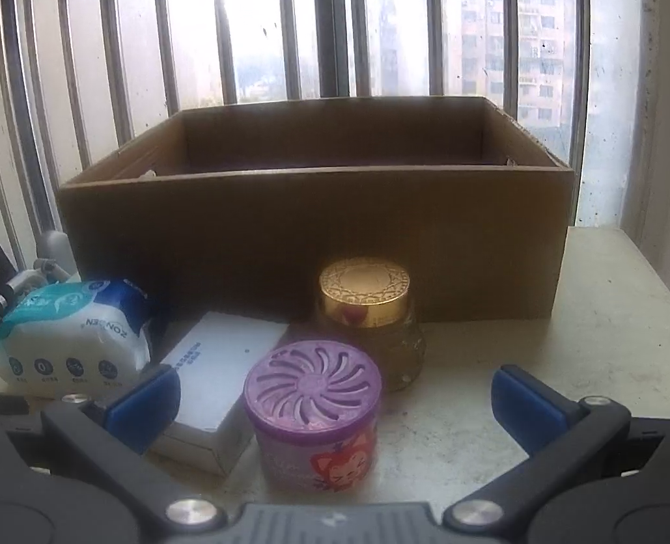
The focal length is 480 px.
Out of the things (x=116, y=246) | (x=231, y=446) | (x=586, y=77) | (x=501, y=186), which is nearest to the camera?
(x=231, y=446)

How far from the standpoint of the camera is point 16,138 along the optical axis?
1.007m

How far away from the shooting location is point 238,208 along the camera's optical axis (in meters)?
0.340

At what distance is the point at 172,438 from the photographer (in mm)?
251

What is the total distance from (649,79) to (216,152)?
2.440ft

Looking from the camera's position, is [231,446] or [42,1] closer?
[231,446]

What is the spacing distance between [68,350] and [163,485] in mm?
271

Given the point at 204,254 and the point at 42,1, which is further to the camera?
the point at 42,1

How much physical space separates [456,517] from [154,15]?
100.4cm

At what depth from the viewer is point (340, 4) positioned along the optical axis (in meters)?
0.766

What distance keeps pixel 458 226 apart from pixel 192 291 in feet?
0.689

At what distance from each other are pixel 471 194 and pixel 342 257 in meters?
0.103

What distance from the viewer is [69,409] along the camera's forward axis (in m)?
0.087

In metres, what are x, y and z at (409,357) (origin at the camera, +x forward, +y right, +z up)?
(0.301, 0.047, -0.054)

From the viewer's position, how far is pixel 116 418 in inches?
4.05

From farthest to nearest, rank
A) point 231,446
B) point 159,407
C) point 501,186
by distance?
point 501,186
point 231,446
point 159,407

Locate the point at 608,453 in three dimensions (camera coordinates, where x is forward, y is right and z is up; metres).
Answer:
(0.077, 0.052, -0.035)

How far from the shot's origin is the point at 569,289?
0.404m

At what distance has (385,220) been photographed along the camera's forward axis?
0.337 metres

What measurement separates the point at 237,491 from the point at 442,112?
19.55 inches

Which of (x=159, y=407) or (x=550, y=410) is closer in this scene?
(x=550, y=410)

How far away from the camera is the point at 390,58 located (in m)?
0.783

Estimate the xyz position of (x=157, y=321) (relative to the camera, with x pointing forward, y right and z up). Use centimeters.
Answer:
(34.6, -13.3, -3.8)
